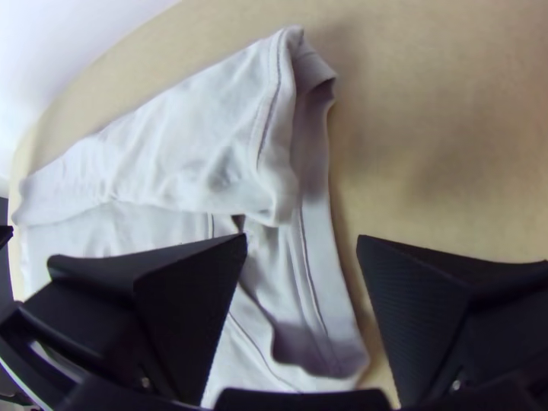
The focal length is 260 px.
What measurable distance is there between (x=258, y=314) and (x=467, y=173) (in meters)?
0.152

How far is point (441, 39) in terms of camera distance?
0.125 m

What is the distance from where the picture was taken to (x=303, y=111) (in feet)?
0.503

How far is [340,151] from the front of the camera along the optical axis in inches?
5.78

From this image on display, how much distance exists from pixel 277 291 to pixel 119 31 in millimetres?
393

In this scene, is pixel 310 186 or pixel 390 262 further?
pixel 310 186

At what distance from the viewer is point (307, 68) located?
0.145 meters

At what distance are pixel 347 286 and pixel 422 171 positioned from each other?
0.077 metres

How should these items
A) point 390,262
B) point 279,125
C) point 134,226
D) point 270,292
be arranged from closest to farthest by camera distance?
point 390,262 → point 279,125 → point 270,292 → point 134,226

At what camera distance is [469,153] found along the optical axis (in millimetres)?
118

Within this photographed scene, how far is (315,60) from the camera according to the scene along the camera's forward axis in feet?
0.472

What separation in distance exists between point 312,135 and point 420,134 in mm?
65

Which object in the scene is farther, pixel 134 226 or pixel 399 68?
pixel 134 226

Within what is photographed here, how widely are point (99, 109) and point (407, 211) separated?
33.8cm

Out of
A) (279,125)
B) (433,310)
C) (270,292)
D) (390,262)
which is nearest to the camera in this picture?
(433,310)

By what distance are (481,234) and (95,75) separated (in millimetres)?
462

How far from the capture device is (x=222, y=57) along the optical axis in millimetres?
189

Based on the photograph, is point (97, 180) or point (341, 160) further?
point (97, 180)

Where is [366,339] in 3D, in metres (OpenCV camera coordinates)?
(0.050, 0.080, 0.130)

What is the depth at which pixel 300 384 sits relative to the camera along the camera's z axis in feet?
0.462

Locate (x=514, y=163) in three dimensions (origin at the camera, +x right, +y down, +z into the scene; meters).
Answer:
(0.142, -0.020, 0.105)

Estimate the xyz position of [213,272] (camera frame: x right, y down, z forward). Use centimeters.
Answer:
(-2.2, 2.5, 9.1)

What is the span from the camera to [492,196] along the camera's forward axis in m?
0.110
